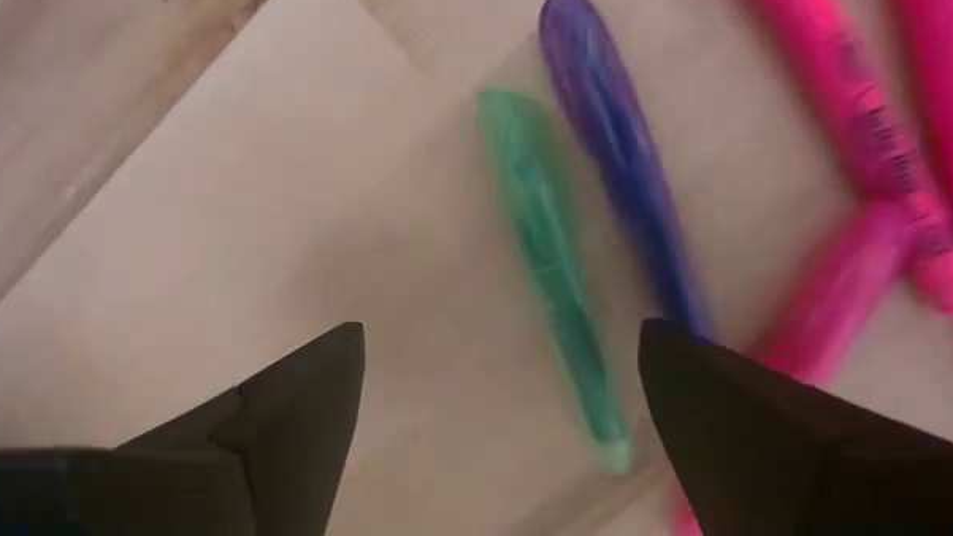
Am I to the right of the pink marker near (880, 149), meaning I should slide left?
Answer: no
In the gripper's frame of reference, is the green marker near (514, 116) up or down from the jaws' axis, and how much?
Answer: Move the gripper 4 cm up.
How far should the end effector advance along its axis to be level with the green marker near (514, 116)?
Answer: 2 cm or so.
